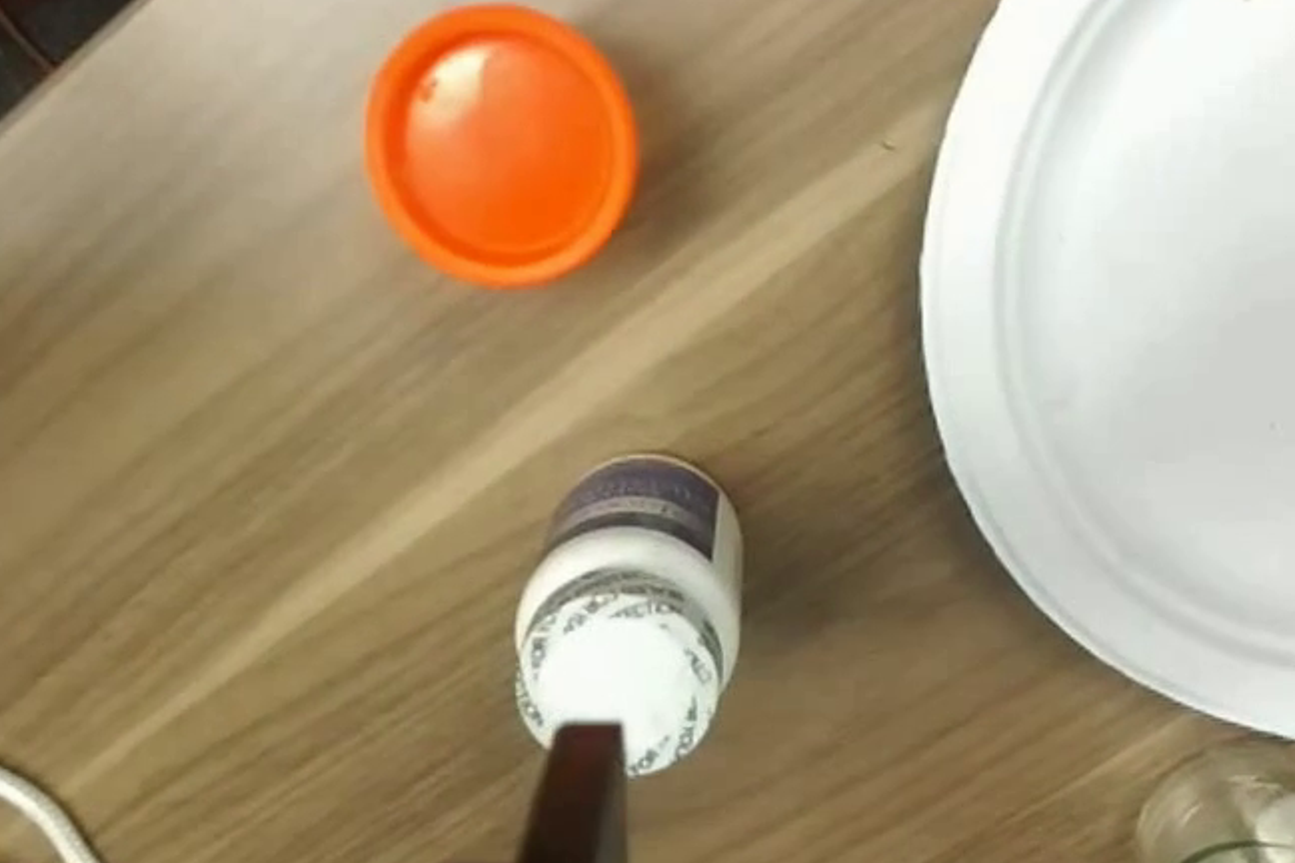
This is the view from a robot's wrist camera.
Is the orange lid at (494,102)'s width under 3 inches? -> yes
